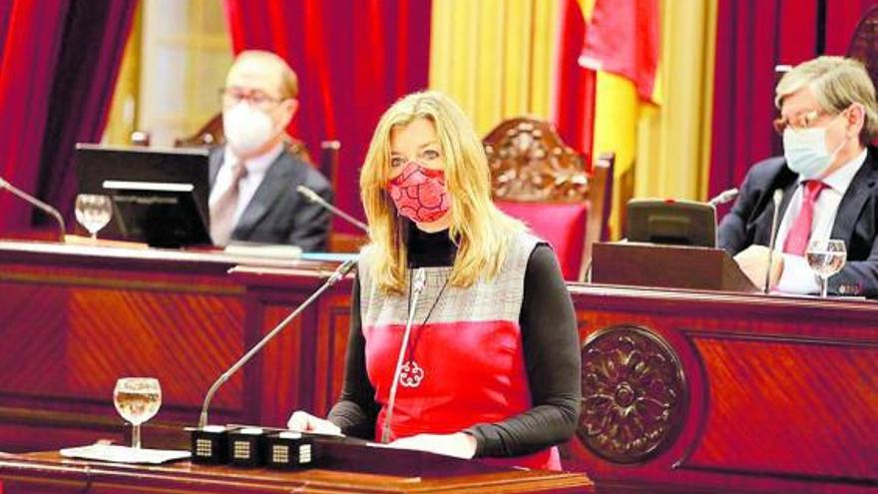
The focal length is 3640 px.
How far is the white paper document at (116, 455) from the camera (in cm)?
592.6
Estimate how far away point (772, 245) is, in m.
10.684
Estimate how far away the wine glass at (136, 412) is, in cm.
635.5
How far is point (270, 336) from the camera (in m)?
6.637
